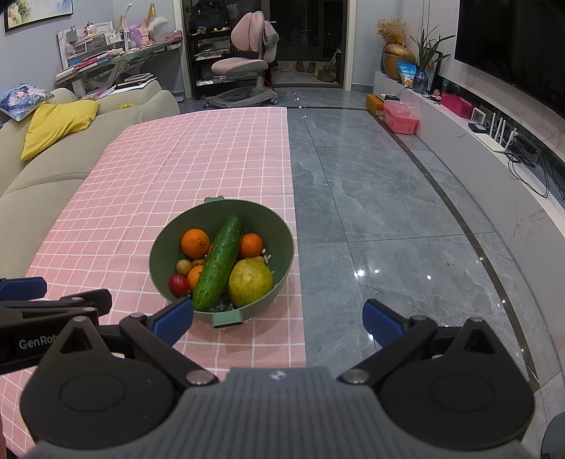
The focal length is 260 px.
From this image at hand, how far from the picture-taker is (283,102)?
2.163 m

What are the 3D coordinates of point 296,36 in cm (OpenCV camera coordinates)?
(26.0, -290.3, 298.1)

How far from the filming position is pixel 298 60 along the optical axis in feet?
10.694

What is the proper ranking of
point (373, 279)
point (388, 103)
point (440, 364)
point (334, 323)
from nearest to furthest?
point (440, 364)
point (334, 323)
point (373, 279)
point (388, 103)

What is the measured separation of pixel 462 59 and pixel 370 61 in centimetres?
133.6

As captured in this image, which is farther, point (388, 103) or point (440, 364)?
point (388, 103)

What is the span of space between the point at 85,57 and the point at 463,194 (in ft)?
9.244

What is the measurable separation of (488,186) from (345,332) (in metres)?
1.092

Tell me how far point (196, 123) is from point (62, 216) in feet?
1.791

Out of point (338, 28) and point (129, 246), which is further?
point (338, 28)

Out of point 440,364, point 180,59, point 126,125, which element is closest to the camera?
point 440,364

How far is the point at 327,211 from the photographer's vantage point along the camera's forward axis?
1.114 m

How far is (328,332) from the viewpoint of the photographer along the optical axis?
748 millimetres

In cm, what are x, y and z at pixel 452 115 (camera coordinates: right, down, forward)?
(113.0, -80.6, 131.3)

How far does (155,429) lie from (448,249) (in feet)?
3.818

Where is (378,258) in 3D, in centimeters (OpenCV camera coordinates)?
(36.6, 7.0, 92.9)

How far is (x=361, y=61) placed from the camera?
2.254 m

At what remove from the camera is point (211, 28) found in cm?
184.6

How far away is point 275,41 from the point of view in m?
1.723

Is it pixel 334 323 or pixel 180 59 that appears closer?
pixel 334 323

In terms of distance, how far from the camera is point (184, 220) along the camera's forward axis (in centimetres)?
38.3

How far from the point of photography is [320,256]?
3.107ft

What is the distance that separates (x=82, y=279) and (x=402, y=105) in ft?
7.057
